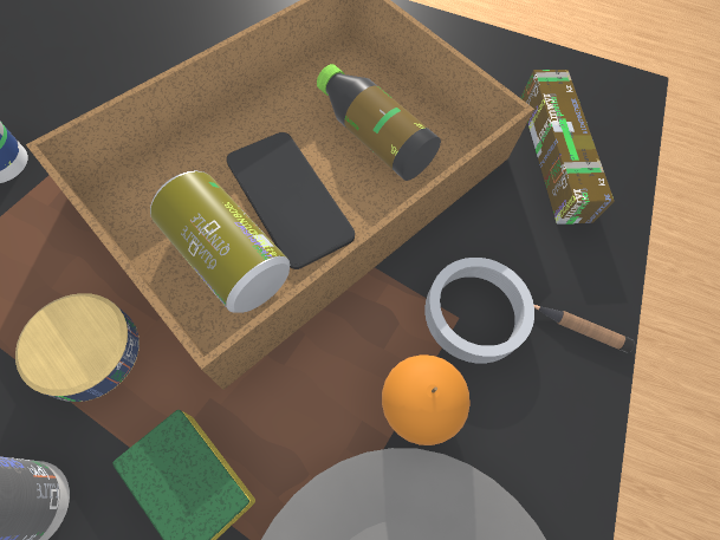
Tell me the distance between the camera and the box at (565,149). 48.1 centimeters
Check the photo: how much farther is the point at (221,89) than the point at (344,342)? 8.2 centimeters
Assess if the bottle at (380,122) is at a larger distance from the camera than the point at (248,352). yes
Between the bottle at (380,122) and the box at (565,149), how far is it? 19.1 centimeters
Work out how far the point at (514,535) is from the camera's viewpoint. 35.5 centimeters
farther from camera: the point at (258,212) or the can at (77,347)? the point at (258,212)
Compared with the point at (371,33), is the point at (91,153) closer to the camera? yes
